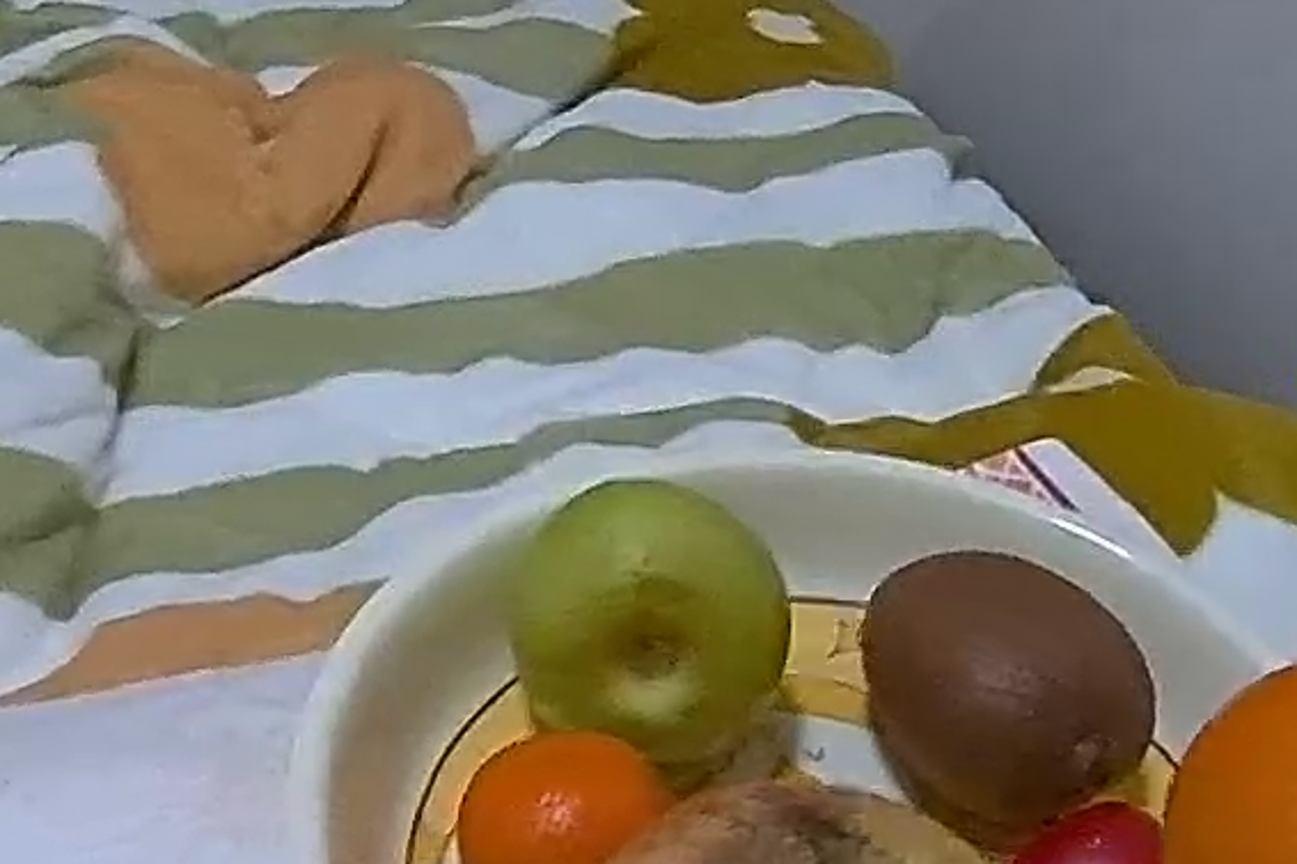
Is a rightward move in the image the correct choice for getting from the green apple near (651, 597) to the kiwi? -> Yes.
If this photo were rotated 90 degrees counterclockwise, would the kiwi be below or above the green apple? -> Above.
